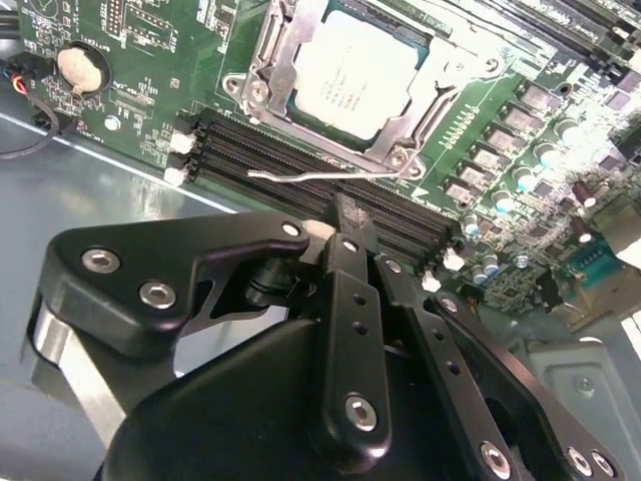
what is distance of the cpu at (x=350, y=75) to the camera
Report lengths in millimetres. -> 162 mm.
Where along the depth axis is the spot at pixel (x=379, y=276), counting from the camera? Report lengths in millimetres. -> 123 mm.
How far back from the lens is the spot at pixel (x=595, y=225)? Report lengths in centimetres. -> 19.7 cm.
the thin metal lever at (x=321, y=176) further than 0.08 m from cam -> Yep.
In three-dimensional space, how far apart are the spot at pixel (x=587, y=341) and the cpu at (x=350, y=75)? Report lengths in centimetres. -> 17.5 cm.
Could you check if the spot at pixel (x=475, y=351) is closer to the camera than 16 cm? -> Yep.
